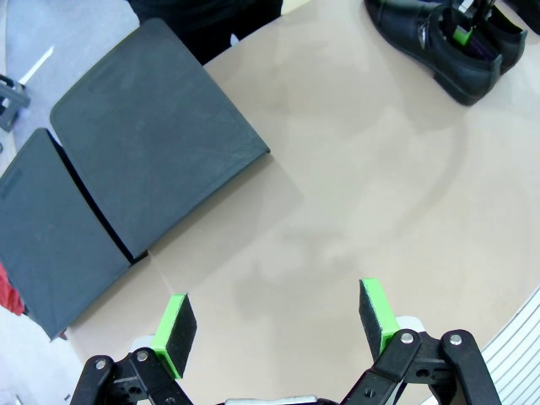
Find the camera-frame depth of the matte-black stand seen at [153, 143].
34.7 centimeters.
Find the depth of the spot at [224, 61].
44.7 centimeters.
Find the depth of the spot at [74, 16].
169.5 centimeters.
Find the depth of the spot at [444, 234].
36.2 centimeters.
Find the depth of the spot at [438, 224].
36.5 centimeters.
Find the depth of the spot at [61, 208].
34.7 centimeters.
